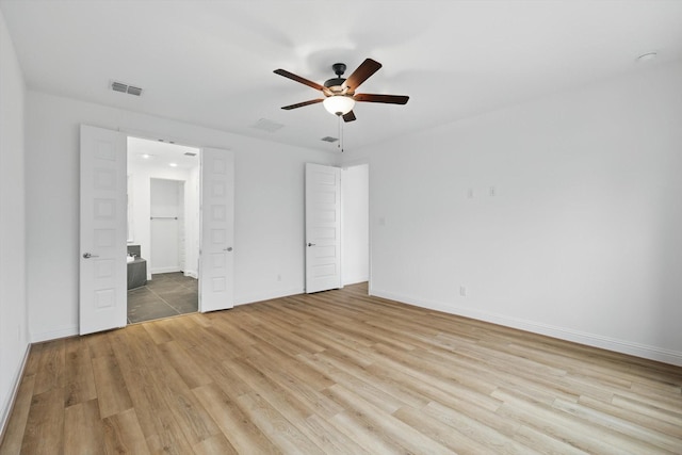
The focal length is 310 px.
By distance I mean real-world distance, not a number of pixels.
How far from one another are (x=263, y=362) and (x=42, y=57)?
11.1 feet

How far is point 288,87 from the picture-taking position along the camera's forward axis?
3.31 metres

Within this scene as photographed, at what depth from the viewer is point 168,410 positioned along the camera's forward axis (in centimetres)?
214

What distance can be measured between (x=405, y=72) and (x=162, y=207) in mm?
7965

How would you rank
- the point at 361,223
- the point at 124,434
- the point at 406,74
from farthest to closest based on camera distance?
the point at 361,223 > the point at 406,74 > the point at 124,434

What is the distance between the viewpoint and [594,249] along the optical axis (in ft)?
10.6

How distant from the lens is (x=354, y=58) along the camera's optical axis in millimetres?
2721

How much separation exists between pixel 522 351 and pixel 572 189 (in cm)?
182

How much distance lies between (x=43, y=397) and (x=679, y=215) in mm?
5488

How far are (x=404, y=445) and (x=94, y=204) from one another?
13.5ft

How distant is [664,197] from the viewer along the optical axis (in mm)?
2861

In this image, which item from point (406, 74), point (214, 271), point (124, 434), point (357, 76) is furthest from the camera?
point (214, 271)

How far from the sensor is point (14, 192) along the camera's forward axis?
2592 millimetres

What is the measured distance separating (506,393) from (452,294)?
2162mm

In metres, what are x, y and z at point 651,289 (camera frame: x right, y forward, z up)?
(2.94, 2.92, -0.59)

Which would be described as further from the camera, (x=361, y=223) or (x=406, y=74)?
(x=361, y=223)

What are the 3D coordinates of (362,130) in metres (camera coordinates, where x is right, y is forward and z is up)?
(0.34, 4.84, 1.52)

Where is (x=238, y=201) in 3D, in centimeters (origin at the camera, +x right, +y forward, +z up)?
(-167, 501, 42)

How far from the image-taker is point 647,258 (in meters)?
2.94

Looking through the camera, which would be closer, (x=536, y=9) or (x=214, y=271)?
(x=536, y=9)

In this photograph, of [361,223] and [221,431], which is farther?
[361,223]

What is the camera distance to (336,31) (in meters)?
2.36

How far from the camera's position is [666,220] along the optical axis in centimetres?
285
